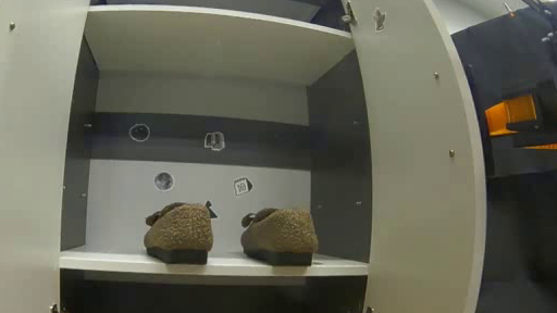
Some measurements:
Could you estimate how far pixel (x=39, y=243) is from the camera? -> Estimated at 310 mm.
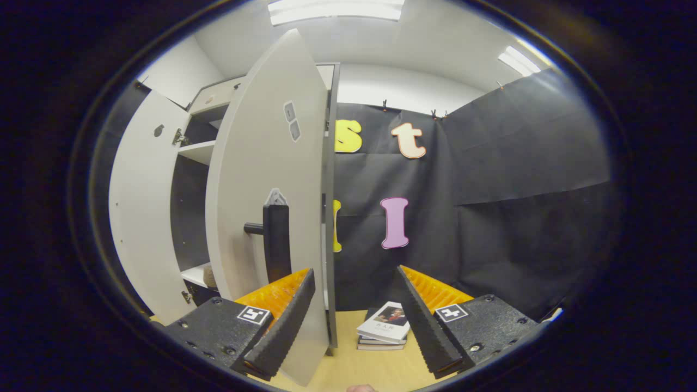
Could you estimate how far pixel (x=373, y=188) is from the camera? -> Estimated at 853 mm.
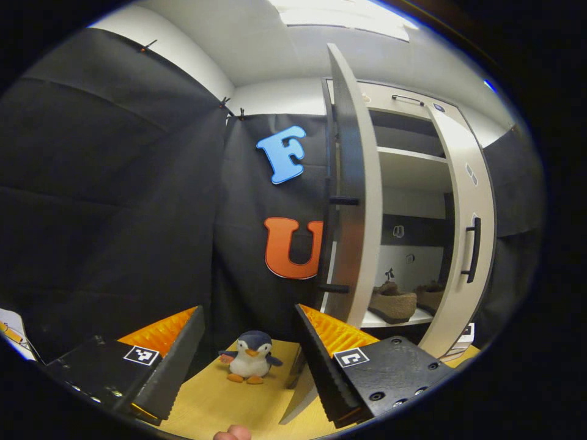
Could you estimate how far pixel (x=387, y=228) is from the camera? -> Estimated at 662 mm.
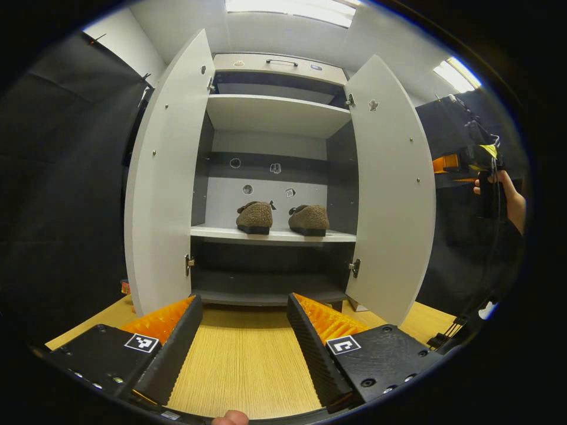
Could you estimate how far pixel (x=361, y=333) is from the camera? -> Estimated at 74 mm.
